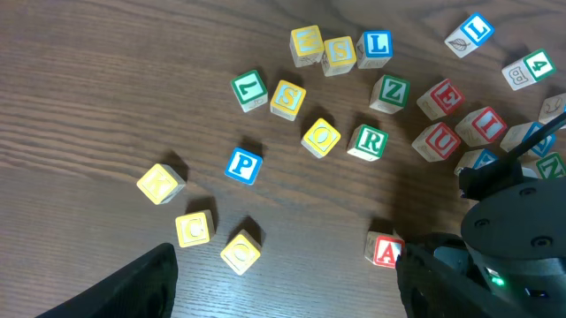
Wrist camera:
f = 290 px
Input: What's the straight-line gap from fingertip to the pale block at (437, 141)?
a: 43.8 centimetres
b: 26.9 centimetres
c: 16.5 centimetres
Output: b
Input: lateral offset of the yellow block at (240, 254) from the gripper fingers?
a: right 4.3 centimetres
b: left 4.3 centimetres
Output: b
Input: How far away along the pointing direction is the yellow block at (240, 254) from the gripper fingertips?
a: 21.5 centimetres
b: 32.6 centimetres
c: 14.2 centimetres
d: 9.4 centimetres
Output: c
